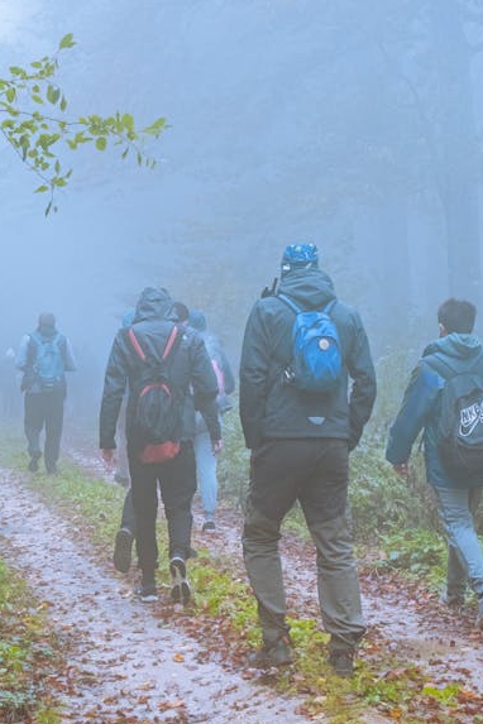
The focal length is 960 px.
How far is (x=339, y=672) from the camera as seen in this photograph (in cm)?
587

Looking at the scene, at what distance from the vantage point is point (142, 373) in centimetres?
791

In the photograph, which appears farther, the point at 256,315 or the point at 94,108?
the point at 94,108

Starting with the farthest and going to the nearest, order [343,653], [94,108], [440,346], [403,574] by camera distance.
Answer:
[94,108] → [403,574] → [440,346] → [343,653]

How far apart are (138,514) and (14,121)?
4.00m

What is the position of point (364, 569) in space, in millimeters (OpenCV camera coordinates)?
(1166, 1961, 9345)

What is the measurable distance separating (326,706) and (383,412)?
9203 millimetres

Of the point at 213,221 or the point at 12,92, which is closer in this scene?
the point at 12,92

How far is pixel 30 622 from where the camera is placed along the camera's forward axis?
7.46 metres

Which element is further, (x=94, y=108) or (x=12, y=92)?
(x=94, y=108)

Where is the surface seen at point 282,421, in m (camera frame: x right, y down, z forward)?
(0.24, 0.35, 5.80)

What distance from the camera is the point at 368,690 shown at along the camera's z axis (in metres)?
5.55

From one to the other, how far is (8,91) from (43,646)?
395 cm

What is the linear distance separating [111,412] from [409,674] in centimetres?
328

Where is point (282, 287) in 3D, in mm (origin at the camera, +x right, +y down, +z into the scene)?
(256, -473, 6028)

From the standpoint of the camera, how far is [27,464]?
1802cm

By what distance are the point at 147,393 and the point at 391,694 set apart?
10.5 ft

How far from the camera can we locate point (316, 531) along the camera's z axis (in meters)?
6.05

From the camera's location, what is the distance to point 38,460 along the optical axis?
17.4 metres

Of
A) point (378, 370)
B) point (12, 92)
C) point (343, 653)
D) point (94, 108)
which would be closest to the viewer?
point (12, 92)

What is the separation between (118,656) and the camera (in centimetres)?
681

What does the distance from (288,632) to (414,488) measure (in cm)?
448

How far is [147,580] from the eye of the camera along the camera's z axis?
27.2 feet
